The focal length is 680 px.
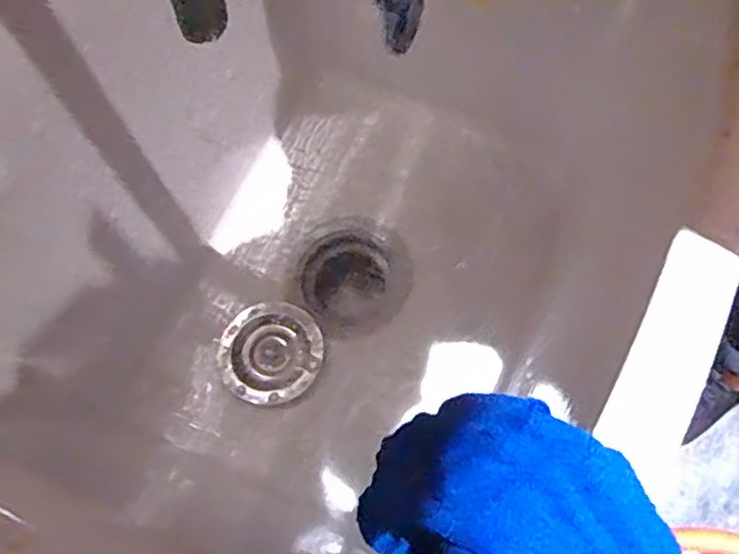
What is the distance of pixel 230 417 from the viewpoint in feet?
1.766

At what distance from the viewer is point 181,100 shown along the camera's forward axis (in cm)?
47.8

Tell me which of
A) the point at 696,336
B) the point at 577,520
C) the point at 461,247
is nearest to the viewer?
the point at 577,520

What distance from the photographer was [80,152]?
39.5 centimetres

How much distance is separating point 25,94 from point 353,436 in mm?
328

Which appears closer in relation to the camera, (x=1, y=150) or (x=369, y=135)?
(x=1, y=150)

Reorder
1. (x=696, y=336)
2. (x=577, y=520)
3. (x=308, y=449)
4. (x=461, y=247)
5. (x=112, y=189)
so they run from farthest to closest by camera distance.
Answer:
(x=461, y=247)
(x=308, y=449)
(x=112, y=189)
(x=696, y=336)
(x=577, y=520)

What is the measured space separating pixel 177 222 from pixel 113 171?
0.103 metres

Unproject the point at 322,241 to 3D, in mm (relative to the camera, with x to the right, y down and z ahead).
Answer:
(-41, -31, 603)

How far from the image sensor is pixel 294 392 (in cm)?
54.0

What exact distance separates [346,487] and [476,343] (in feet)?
0.505

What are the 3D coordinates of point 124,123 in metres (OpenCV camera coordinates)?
(-0.153, -0.096, 0.428)

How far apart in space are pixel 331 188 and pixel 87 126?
255mm

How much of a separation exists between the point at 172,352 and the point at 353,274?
0.539 feet

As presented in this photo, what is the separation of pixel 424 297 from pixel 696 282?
0.318m

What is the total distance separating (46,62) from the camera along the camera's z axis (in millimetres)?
353

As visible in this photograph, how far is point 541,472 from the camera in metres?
0.233

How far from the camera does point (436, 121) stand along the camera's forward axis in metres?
0.634

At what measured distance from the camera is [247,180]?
616 mm

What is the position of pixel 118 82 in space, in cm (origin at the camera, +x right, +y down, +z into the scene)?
(-14.8, -11.5, 40.7)

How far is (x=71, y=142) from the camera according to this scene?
1.264 feet

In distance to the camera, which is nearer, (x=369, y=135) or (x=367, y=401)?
(x=367, y=401)

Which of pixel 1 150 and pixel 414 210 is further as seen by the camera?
pixel 414 210
